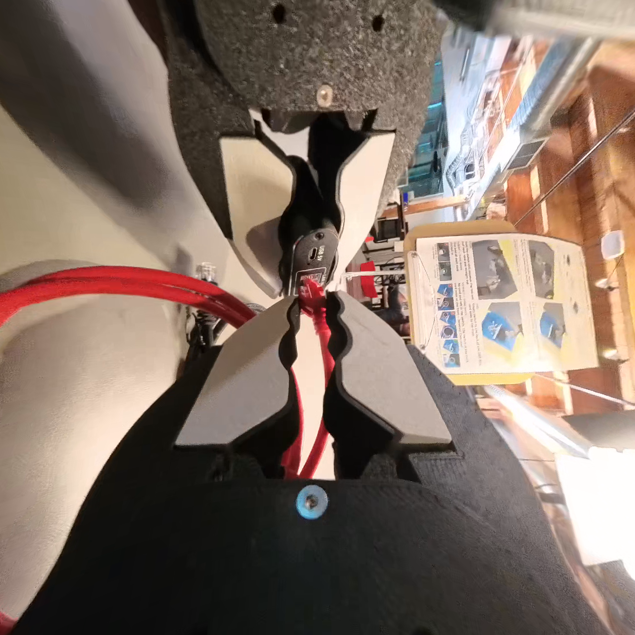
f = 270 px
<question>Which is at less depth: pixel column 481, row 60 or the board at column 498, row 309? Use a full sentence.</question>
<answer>Of pixel column 481, row 60 and the board at column 498, row 309, the shallower in depth is the board at column 498, row 309.</answer>
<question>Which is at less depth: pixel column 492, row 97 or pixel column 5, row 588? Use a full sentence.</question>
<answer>Of pixel column 492, row 97 and pixel column 5, row 588, the shallower in depth is pixel column 5, row 588.</answer>
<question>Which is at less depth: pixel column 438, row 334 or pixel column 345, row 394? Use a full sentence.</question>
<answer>Of pixel column 438, row 334 and pixel column 345, row 394, the shallower in depth is pixel column 345, row 394.</answer>
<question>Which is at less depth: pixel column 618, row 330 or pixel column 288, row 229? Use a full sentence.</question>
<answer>Of pixel column 618, row 330 and pixel column 288, row 229, the shallower in depth is pixel column 288, row 229.</answer>
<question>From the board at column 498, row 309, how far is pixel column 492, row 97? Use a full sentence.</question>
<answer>distance from the board at column 498, row 309 to pixel column 492, row 97 is roughly 6480 mm</answer>
